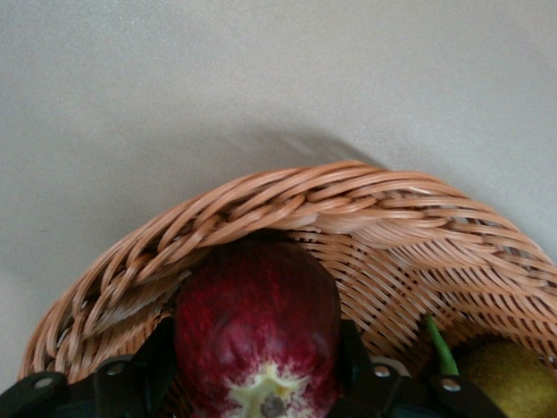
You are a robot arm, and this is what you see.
What's the camera's distance to the apple located at (x=256, y=340)? (Unit: inches) Roughly is fine.
=> 4 in
Point (x=371, y=183) vs point (x=460, y=45): is the first one nearer the camera? Return a boolean.
=> True
Between point (x=406, y=308) and point (x=315, y=404), which is nearer the lens?
=> Point (x=315, y=404)
Please give distance of point (x=371, y=183) from point (x=315, y=404). (Unit: inches) Roughly is fine.
=> 3 in
Distance, the apple located at (x=256, y=340) to point (x=460, y=45)? (Unit: inches) Roughly is fine.
=> 7 in
